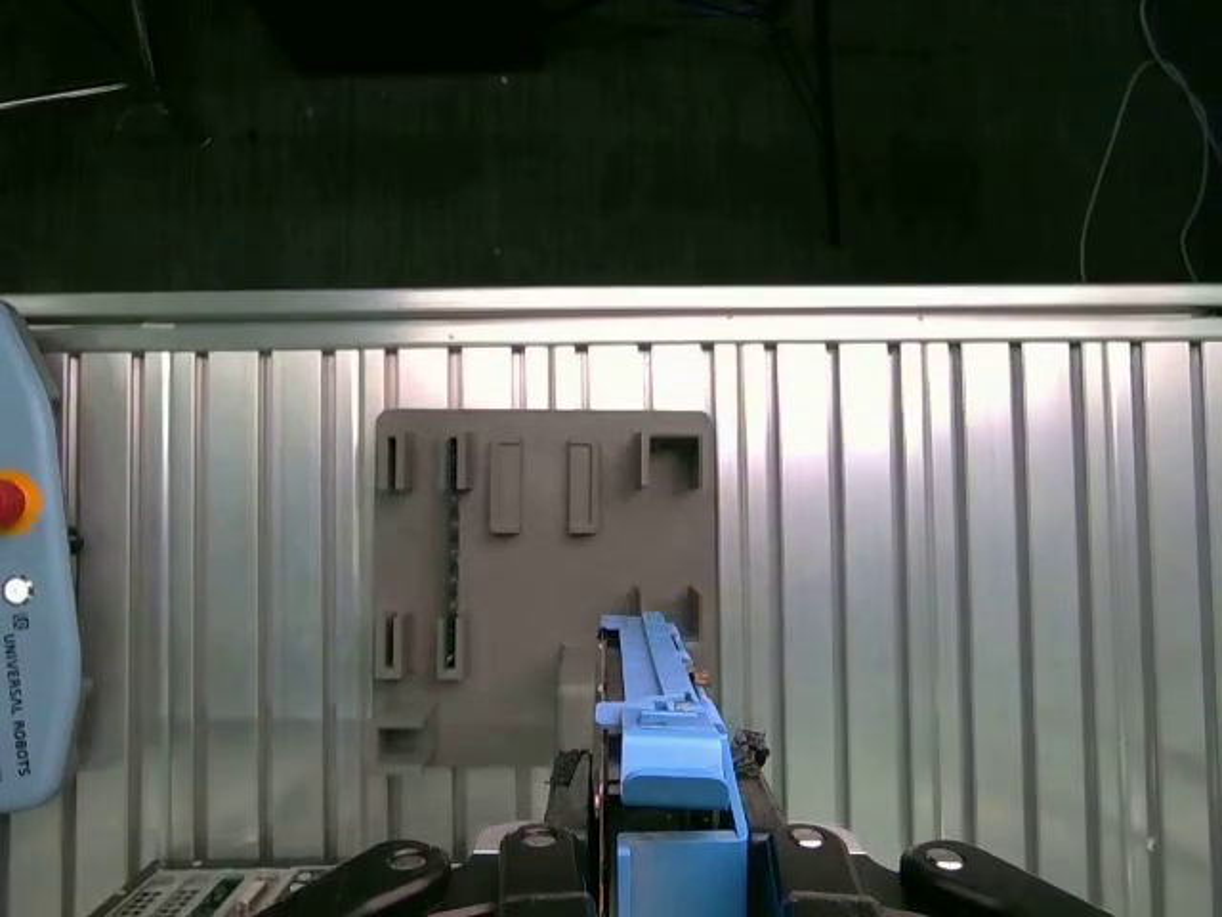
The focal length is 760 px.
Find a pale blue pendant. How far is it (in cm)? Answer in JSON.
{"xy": [29, 633], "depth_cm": 42.0}
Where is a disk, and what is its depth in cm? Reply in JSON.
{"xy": [653, 698], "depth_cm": 16.0}
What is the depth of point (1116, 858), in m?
0.472
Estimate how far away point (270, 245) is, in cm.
127.0
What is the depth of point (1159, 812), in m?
0.473
